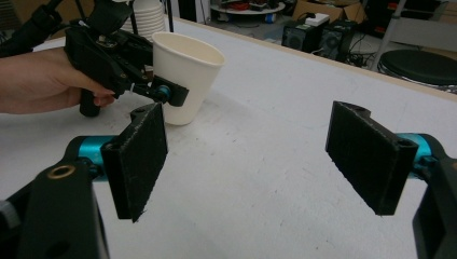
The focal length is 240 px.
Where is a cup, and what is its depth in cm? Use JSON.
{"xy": [188, 59], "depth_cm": 23.4}
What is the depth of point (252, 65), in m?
0.436
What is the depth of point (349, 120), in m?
0.096
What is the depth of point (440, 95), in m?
0.380
